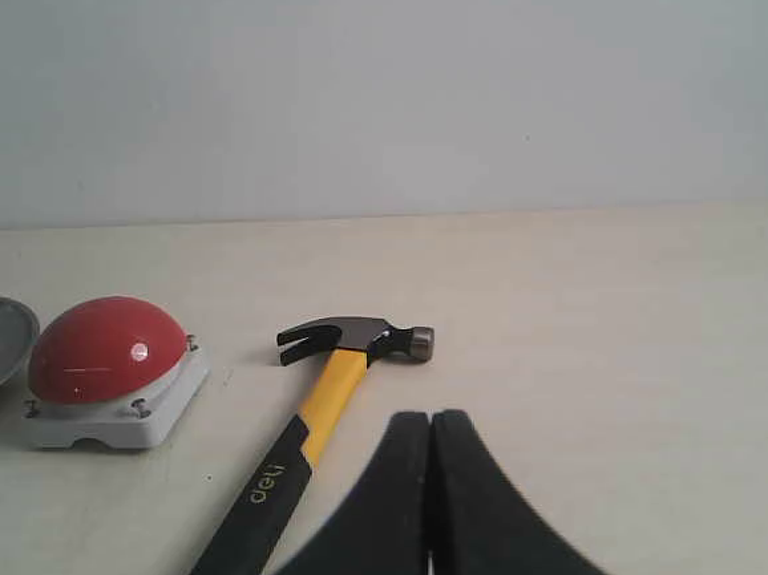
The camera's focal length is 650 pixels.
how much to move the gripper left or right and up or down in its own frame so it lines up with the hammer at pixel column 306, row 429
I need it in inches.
Left: 2.6 in, down: 5.6 in
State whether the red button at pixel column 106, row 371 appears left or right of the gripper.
Left
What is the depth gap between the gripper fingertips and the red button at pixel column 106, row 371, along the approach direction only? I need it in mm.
Roughly 249 mm
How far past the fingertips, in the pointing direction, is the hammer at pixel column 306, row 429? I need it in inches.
Roughly 9.0 in
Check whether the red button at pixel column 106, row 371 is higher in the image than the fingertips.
Yes
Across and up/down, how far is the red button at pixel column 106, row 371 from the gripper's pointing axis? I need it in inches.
Left: 7.3 in, down: 4.5 in
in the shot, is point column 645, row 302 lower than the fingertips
No
